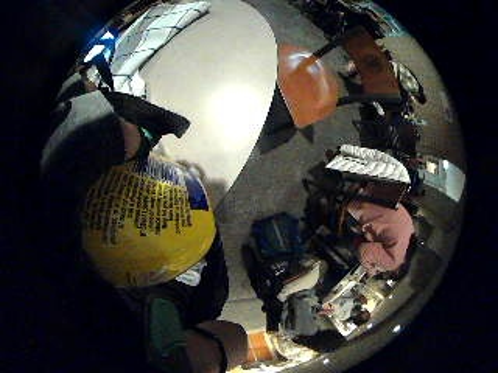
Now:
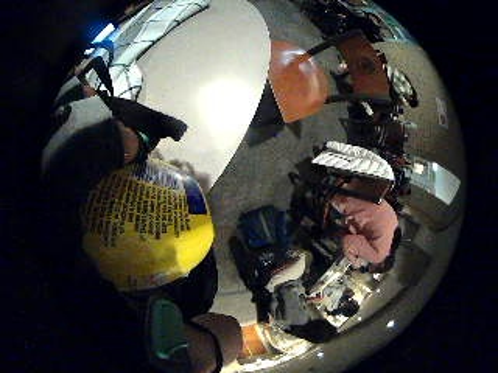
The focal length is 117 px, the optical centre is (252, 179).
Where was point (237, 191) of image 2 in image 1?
[250, 199]
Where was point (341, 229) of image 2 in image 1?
[358, 237]
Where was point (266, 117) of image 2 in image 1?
[278, 122]
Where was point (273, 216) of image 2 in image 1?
[286, 224]
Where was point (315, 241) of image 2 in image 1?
[330, 250]
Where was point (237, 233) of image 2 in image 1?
[249, 242]
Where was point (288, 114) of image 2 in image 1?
[300, 118]
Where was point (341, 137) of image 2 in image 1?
[354, 140]
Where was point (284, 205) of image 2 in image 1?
[297, 213]
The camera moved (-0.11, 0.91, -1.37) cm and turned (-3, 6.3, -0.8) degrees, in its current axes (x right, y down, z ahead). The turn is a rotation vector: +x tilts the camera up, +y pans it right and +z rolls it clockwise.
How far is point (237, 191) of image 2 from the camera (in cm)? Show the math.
Same point in image 1: (250, 199)
Lens distortion: small
With the camera's turn undone = (250, 199) rotated by (3, -6.3, 0.8) degrees = (237, 193)
Disparity in y = 193 - 191 = 2 px, too small to triangulate
Estimated depth ≈ 98.3 cm
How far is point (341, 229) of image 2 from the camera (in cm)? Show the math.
Same point in image 1: (358, 237)
Lens distortion: too large to triangulate
Estimated depth ≈ 71.6 cm
